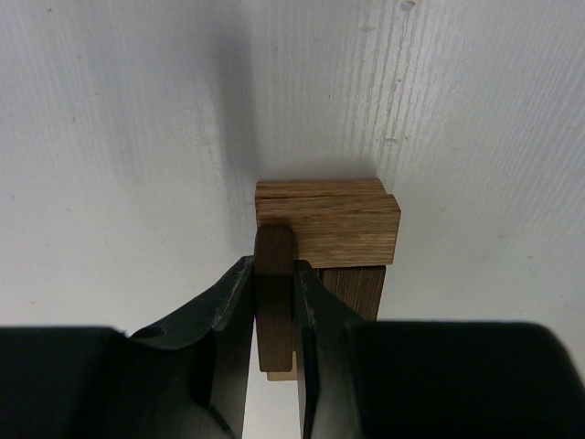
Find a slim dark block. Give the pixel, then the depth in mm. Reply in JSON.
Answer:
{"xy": [274, 312], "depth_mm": 137}

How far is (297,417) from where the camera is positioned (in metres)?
0.30

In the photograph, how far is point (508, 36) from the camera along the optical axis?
0.440 feet

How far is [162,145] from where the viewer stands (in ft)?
0.52

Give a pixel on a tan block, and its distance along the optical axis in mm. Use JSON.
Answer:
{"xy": [334, 225], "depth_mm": 148}

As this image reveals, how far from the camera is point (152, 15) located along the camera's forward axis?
5.03 inches

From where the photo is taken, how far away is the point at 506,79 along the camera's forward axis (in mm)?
143

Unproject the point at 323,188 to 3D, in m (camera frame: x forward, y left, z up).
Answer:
(0.161, -0.015, 0.016)

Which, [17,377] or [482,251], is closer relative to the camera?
[17,377]

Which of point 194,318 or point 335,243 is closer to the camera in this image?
point 194,318

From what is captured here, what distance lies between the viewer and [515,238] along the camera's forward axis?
19.1 centimetres

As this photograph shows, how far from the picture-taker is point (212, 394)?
0.07 meters

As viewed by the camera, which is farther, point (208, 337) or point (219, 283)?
point (219, 283)

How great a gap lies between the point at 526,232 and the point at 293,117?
0.458 feet

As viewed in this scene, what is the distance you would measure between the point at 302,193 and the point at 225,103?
0.05m

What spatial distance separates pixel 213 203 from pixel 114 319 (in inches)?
4.40

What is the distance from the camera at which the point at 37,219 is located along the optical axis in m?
0.18

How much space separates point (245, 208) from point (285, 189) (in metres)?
0.03

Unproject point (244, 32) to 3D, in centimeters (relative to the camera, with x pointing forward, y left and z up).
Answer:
(13.2, 1.7, 7.2)
